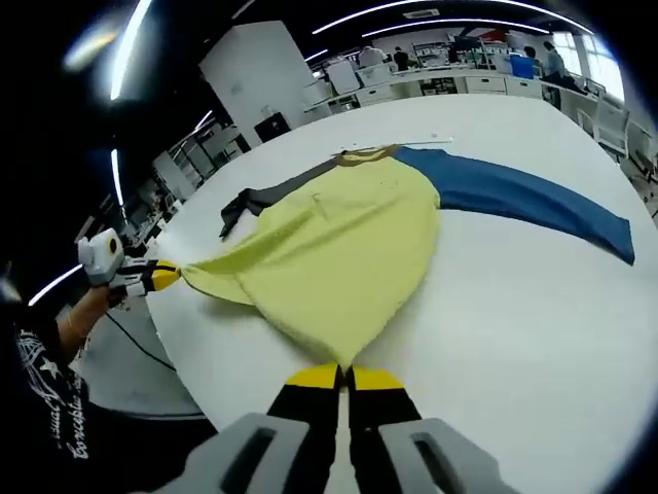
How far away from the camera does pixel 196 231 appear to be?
0.618m

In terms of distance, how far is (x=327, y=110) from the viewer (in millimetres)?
2482

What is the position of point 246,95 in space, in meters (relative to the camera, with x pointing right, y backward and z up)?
(-1.266, -2.082, 2.283)

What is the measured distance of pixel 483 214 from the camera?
0.673 ft

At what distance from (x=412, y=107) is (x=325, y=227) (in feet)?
2.223

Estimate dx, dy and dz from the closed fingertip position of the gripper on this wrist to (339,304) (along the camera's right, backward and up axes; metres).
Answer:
(-0.011, -0.053, 0.021)

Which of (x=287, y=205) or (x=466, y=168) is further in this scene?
(x=287, y=205)

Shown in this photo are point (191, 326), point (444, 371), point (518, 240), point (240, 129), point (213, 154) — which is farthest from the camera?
point (213, 154)

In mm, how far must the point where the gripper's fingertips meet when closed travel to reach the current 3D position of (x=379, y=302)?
52

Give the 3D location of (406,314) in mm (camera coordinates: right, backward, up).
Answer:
(56, -173, -43)

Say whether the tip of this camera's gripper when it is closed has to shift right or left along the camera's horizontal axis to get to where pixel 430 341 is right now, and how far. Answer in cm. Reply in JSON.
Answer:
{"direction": "right", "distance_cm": 5.9}

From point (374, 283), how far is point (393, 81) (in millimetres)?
2353

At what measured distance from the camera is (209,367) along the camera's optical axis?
0.721 feet

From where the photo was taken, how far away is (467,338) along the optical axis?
13.9cm

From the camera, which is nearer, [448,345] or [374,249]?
[448,345]

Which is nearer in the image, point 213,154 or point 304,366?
point 304,366

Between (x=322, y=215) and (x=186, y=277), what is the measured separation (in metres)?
0.225

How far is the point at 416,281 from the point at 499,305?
77 mm

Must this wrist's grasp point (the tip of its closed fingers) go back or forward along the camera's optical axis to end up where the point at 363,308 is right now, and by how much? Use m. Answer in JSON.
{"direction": "forward", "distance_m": 0.041}

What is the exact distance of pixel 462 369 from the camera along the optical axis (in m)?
0.126

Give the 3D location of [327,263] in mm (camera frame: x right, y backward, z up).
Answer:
(-13, -231, -1)

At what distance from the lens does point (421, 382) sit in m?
0.134

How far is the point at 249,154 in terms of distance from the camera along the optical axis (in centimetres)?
126.9

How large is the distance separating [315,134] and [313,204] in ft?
2.082

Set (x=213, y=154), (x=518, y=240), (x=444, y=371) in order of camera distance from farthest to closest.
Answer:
1. (x=213, y=154)
2. (x=518, y=240)
3. (x=444, y=371)

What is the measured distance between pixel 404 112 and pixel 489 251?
641 mm

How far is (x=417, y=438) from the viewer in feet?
0.161
